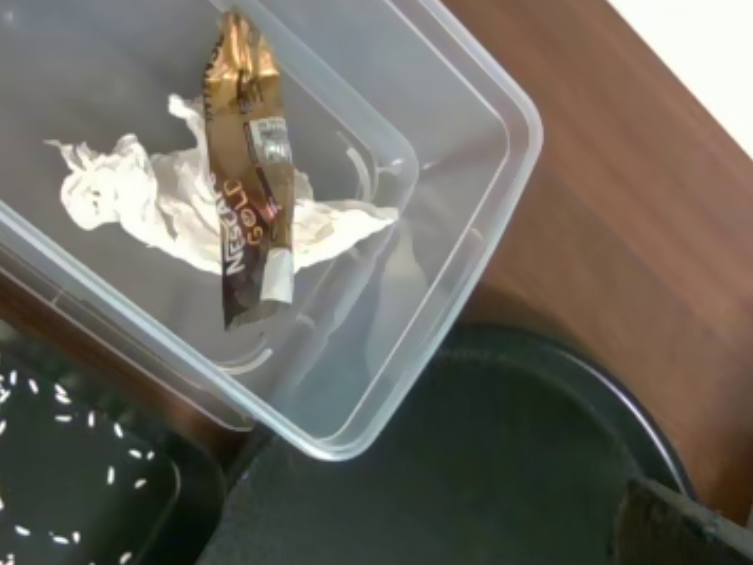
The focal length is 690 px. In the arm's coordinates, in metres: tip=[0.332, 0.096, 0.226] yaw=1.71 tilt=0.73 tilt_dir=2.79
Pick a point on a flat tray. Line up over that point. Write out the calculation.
Flat tray: at (180, 498)
Going straight down, the gripper lands at: (80, 430)
Error right in the image ≈ 0.048 m
Error up in the image ≈ -0.032 m
Image right, in the arm's axes = (cos(yaw), sin(yaw)) = (cos(1.71), sin(1.71)) = (-0.139, 0.990)
Image up, in the arm's axes = (-sin(yaw), cos(yaw)) = (-0.990, -0.139)
Move = error right × image right + error up × image up = 0.048 × (-0.139, 0.990) + (-0.032) × (-0.990, -0.139) = (0.025, 0.052) m
New position = tip + move = (0.332, 0.096) + (0.025, 0.052) = (0.357, 0.148) m
Distance to move = √(0.025² + 0.052²) = 0.058 m
Lined up before moving (within 0.02 m)? 0.058 ≥ 0.02, so no
